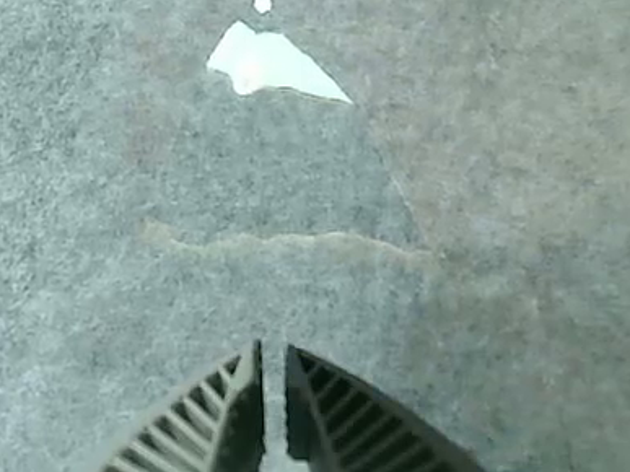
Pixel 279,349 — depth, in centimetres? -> 17.4
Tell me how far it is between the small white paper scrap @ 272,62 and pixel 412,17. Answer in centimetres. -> 3.8
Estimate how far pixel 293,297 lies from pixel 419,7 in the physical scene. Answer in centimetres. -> 7.9
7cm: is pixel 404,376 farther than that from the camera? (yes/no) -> Yes.
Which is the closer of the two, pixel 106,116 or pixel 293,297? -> pixel 293,297
